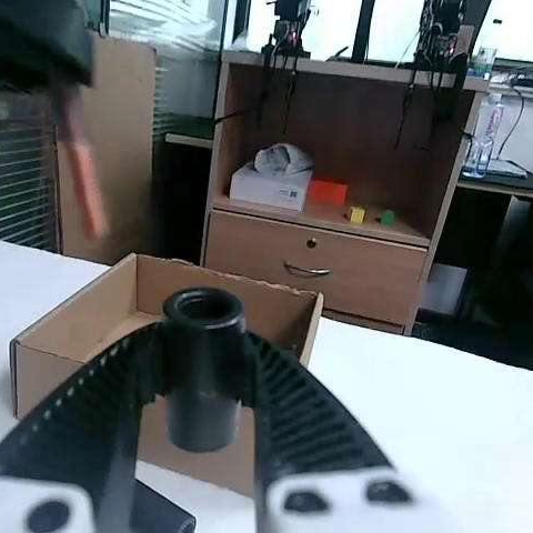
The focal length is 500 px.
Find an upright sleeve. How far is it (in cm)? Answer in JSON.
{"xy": [202, 382], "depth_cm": 11.6}
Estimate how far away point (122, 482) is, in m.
0.090
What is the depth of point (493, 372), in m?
0.401
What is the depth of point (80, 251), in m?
1.351
